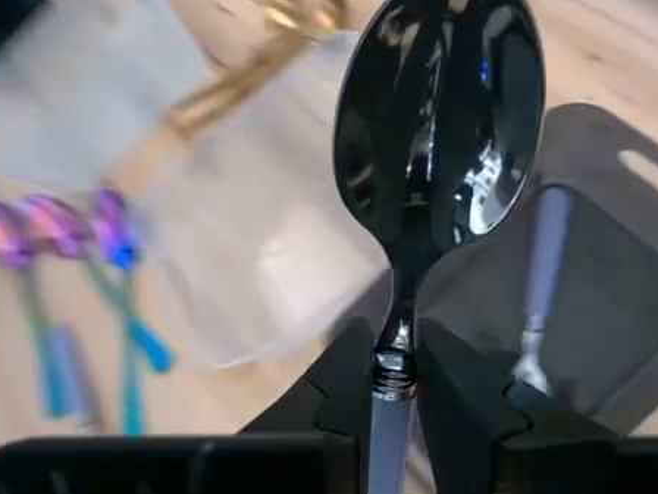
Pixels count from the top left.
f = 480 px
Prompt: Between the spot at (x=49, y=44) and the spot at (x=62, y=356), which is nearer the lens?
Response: the spot at (x=62, y=356)

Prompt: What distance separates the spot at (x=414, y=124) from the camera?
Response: 96 mm

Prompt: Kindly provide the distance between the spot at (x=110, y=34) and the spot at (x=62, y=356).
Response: 312 mm

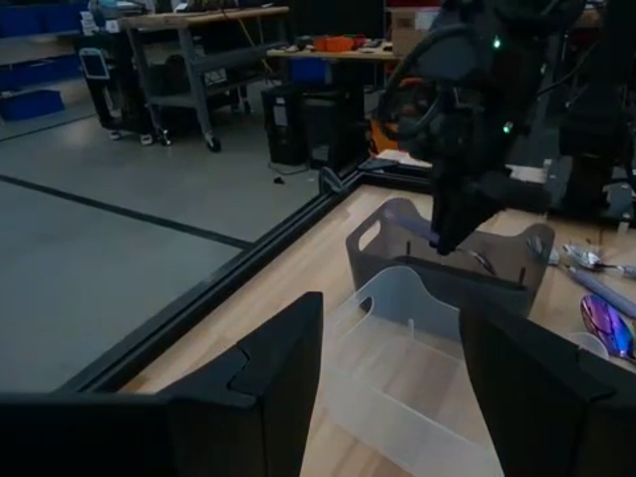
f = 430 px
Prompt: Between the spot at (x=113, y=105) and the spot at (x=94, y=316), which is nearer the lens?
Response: the spot at (x=94, y=316)

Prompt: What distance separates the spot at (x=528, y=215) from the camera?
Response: 633 mm

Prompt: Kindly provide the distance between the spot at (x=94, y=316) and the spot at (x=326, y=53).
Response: 2216 mm

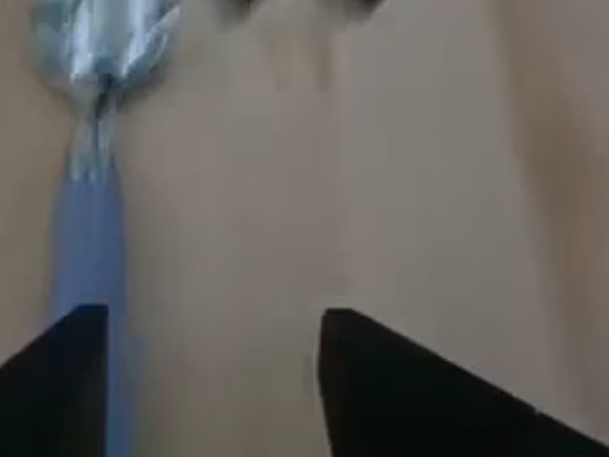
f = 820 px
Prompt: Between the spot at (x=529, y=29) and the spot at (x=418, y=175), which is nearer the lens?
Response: the spot at (x=418, y=175)

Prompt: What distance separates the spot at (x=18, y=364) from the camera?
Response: 81 mm

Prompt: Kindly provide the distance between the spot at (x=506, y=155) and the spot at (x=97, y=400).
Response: 131 mm

